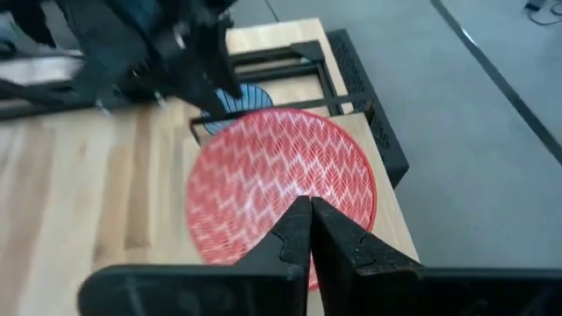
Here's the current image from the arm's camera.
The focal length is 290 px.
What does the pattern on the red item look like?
It has a repeating pattern of pale, whitish marks all over a red background.

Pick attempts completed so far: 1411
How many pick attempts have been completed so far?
So far, 1411 pick attempts have been completed.

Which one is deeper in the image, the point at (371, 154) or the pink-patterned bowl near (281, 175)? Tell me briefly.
The point at (371, 154), I'd say.

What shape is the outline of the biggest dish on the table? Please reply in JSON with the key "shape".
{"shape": "round"}

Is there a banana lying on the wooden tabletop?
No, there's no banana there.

